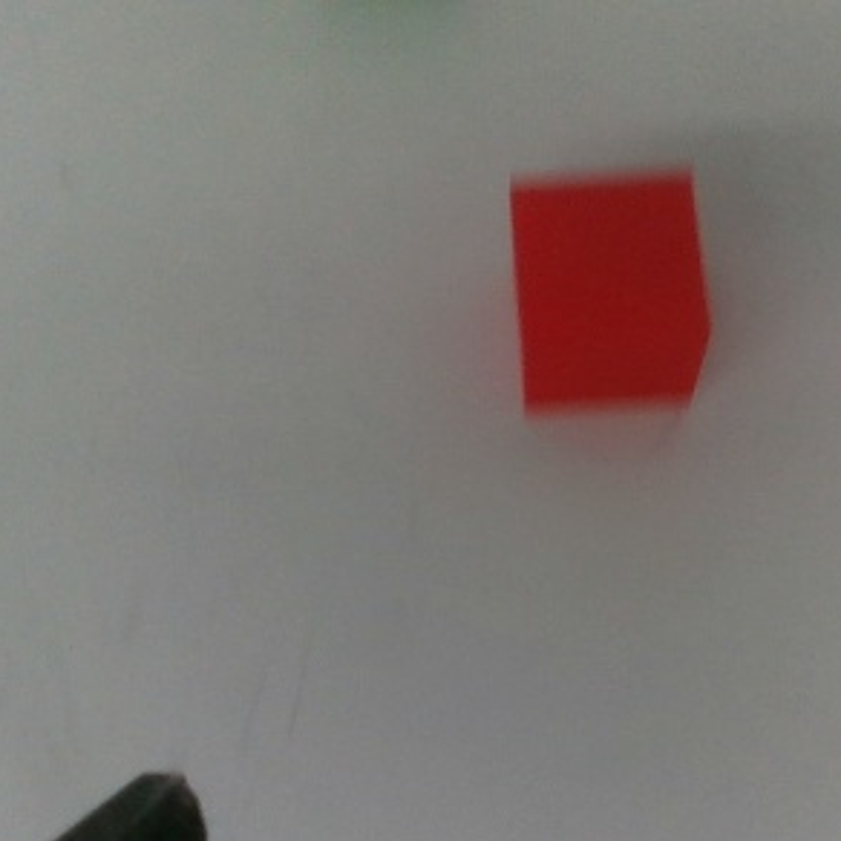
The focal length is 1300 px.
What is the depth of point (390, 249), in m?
0.40
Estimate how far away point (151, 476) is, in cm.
37.6
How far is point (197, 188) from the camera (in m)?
0.41
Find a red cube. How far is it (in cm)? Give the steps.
Pixel: (609, 289)
Edges: (604, 173), (619, 411)
Apparent span = sqrt((619 - 604)^2 + (411 - 173)^2) = 238 px
Actual span ≈ 6.6 cm
Depth = focal length * actual span / apparent span = 1300 * 6.6 / 238 = 36.1 cm
